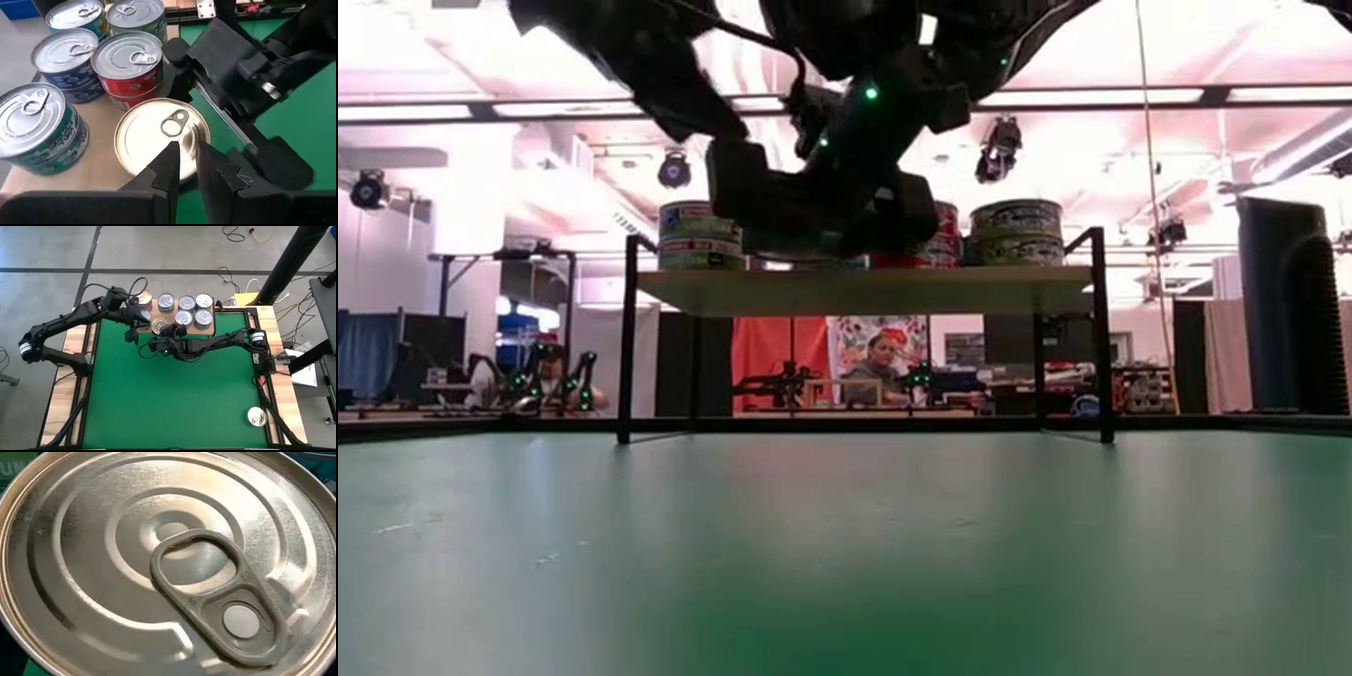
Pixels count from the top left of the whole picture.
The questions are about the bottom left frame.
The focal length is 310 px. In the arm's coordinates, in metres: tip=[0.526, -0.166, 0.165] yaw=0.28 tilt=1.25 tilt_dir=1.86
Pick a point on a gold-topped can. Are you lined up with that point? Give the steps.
Gold-topped can: at (175, 558)
Where the gripper would land, going straight down: (166, 576)
Offset right in the image ≈ 0.000 m
Offset up in the image ≈ -0.020 m, ignoring height (the point only appears above the landing spot because of the viewpoint)
Image right, in the arm's axes = (cos(yaw), sin(yaw)) = (cos(0.28), sin(0.28)) = (0.961, 0.276)
Image up, in the arm's axes = (-sin(yaw), cos(yaw)) = (-0.276, 0.961)
Move = offset right × image right + offset up × image up = 0.000 × (0.961, 0.276) + (-0.020) × (-0.276, 0.961) = (0.006, -0.019) m
Goal = tip + move = (0.526, -0.166) + (0.006, -0.019) = (0.532, -0.185) m
Length of the move = √(0.006² + (-0.019)²) = 0.01992 m
Lined up (within 0.02 m)? 0.01992 < 0.02, so yes
